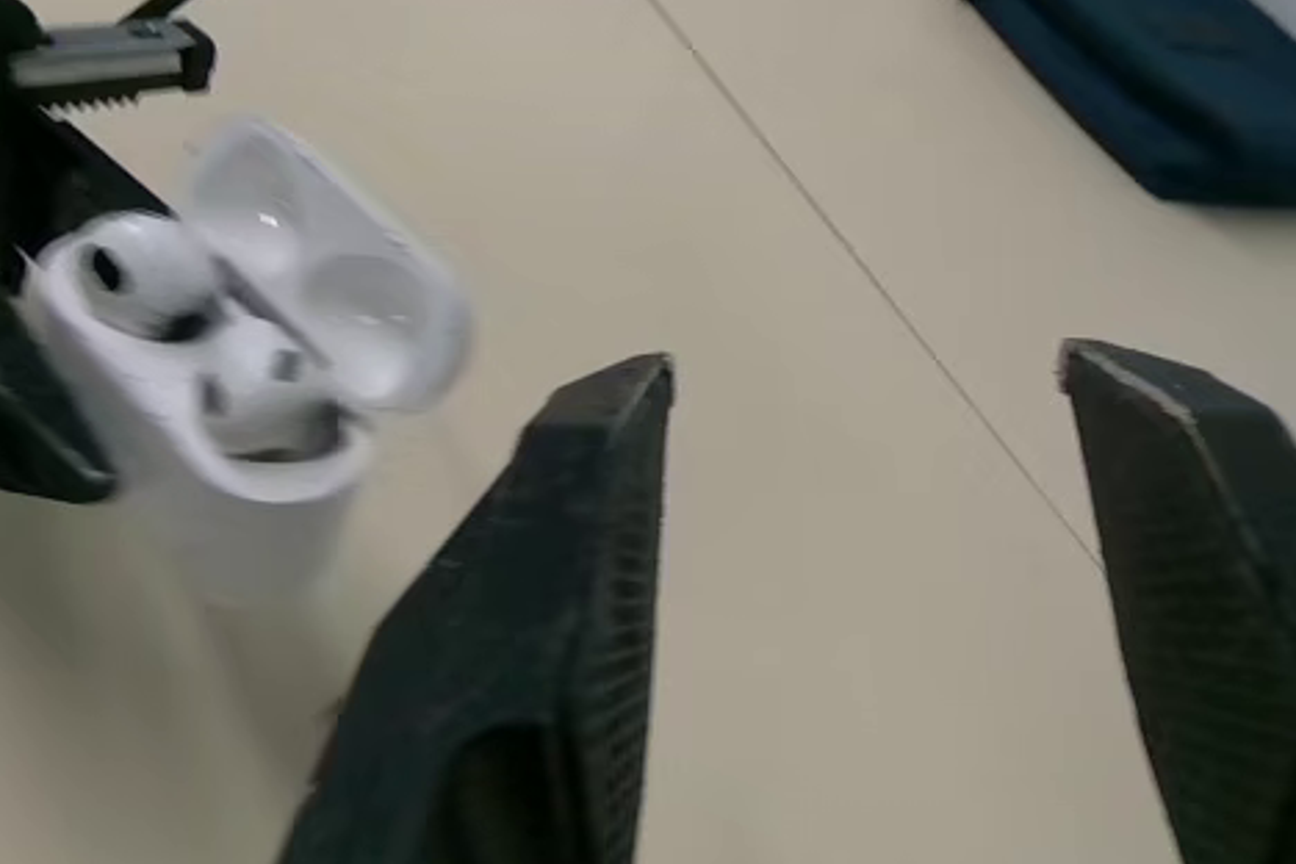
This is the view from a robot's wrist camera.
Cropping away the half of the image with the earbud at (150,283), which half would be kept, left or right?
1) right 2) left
1)
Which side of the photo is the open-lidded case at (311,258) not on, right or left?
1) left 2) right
2)
